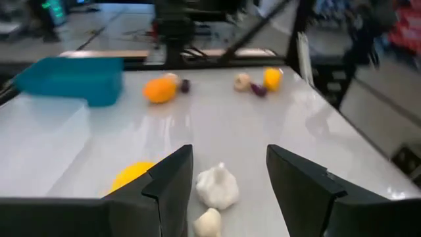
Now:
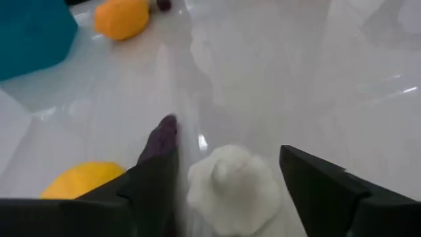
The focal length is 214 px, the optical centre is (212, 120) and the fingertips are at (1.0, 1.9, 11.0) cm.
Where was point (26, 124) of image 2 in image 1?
[87, 139]
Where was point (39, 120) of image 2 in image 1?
[96, 138]
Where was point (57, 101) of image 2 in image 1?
[108, 129]
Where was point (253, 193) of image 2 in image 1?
[226, 187]
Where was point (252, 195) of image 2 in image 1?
[227, 188]
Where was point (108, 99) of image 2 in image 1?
[144, 134]
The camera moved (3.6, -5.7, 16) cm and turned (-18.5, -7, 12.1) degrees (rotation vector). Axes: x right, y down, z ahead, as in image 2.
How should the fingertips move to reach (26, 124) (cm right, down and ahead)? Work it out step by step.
In image 1: (87, 139)
Lens distortion: small
With the camera's turn undone = (87, 139) rotated by (18.5, 7, -12.1) degrees = (119, 92)
Disparity in x = 119 − 26 = 93 px
Pixels from centre = 119 − 212 = -93 px
Depth = (focal length × move right − pixels from centre × move ahead) ÷ disparity = (214 × 3.6 − (-93) × 16) ÷ 93 = (770.4 − (-1488)) ÷ 93 = 2258.4 ÷ 93 = 24.3 cm
Right of the camera ≈ -21.4 cm
Down from the camera ≈ 0.4 cm
Offset = (right, down, depth) − fingertips = (-21.4, 0.4, 24.3) − (1.0, 1.9, 11.0) = (-22.4, -1.5, 13.3) cm
Would closing now pinch that exact spot? no
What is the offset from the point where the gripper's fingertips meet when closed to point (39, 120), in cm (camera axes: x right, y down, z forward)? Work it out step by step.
In image 1: (96, 138)
Lens distortion: small
With the camera's turn undone = (96, 138) rotated by (18.5, 7, -12.1) degrees = (126, 90)
Disparity in x = 126 − 39 = 87 px
Pixels from centre = 126 − 212 = -86 px
Depth = (focal length × move right − pixels from centre × move ahead) ÷ disparity = (214 × 3.6 − (-86) × 16) ÷ 87 = (770.4 − (-1376)) ÷ 87 = 2146.4 ÷ 87 = 24.7 cm
Right of the camera ≈ -20.3 cm
Down from the camera ≈ 0.0 cm
Offset = (right, down, depth) − fingertips = (-20.3, 0.0, 24.7) − (1.0, 1.9, 11.0) = (-21.3, -1.9, 13.7) cm
Would closing now pinch that exact spot? no
